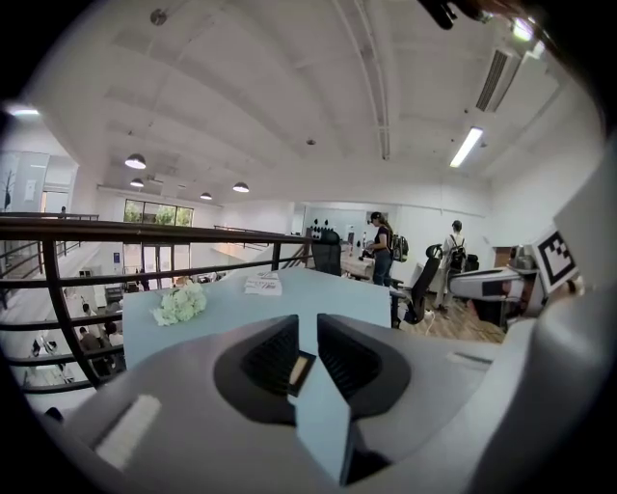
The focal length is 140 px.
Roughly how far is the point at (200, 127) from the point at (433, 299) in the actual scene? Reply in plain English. The distance is about 728 cm.
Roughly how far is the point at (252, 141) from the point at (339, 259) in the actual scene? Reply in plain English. The distance is about 414 cm.
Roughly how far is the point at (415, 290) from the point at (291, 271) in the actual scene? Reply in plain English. The distance is about 126 cm.
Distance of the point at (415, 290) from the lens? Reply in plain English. The point at (415, 290) sits about 127 cm away.
